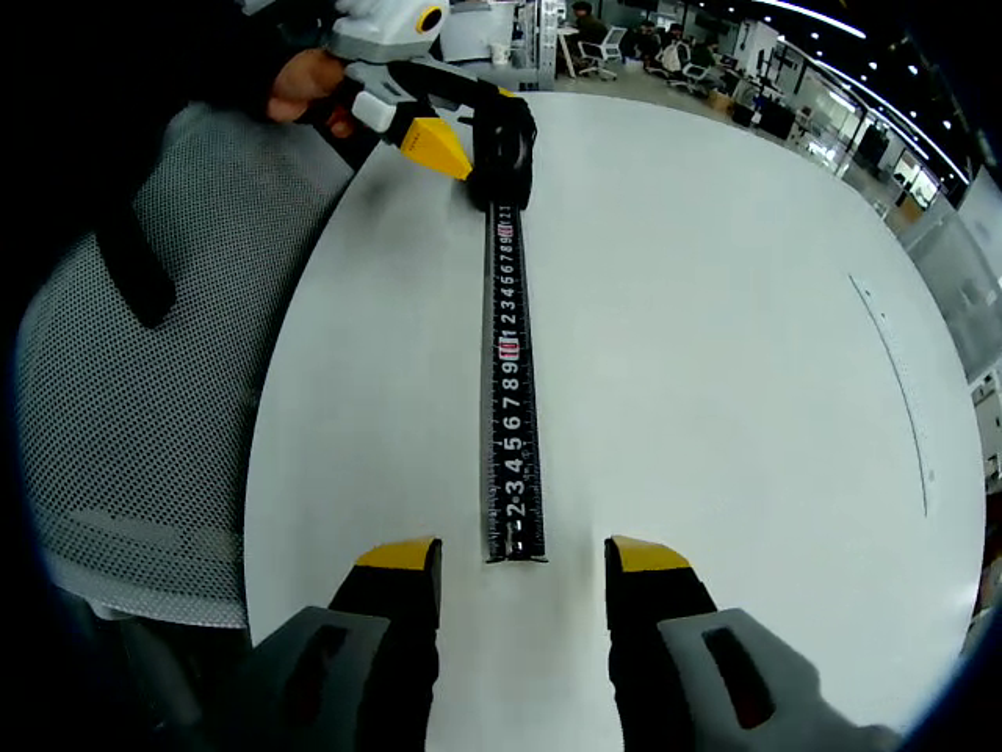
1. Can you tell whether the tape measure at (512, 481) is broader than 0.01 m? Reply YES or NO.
YES
